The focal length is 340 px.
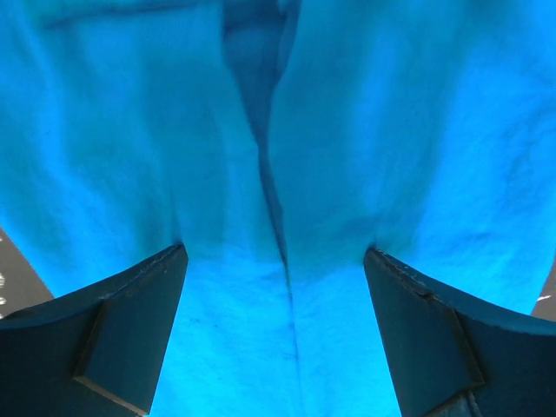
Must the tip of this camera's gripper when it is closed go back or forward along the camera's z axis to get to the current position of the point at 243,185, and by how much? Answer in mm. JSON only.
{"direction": "back", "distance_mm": 21}

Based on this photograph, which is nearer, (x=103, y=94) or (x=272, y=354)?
(x=103, y=94)

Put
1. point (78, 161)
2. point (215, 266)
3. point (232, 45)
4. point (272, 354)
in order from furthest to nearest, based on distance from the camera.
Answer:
1. point (272, 354)
2. point (215, 266)
3. point (78, 161)
4. point (232, 45)

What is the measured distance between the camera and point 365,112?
116 mm

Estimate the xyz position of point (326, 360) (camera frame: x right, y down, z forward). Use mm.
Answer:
(25, 78, 176)

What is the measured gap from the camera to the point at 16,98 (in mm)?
115

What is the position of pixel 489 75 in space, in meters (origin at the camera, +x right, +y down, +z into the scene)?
(0.070, -0.045, 0.111)

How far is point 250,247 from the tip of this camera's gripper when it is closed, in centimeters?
1.4

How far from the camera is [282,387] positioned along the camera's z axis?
0.615 ft

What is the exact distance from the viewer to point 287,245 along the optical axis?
0.14 meters

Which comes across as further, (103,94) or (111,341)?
(103,94)

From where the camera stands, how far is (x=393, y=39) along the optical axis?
10.5 centimetres

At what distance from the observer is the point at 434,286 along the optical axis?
9.9 cm

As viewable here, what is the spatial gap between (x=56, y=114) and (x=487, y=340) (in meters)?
0.14

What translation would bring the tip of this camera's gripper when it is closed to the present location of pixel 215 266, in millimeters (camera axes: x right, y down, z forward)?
(-26, 4, -2)

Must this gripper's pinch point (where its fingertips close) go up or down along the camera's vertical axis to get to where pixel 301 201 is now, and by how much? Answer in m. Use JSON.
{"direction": "up", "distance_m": 0.023}

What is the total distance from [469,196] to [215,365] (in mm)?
148

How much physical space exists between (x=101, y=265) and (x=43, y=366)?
0.315 ft

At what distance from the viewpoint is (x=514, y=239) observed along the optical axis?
0.14 meters

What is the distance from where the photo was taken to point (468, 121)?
119 mm

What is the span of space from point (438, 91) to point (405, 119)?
0.01m

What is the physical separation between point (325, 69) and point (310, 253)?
72 mm

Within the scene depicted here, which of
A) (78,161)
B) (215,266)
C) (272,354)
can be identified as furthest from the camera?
(272,354)

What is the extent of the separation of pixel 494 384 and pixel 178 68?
11.8cm

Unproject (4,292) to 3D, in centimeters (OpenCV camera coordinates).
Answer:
(-13.8, 4.0, 16.8)

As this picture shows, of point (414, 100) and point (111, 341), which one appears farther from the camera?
point (414, 100)

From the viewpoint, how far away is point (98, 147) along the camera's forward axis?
123mm
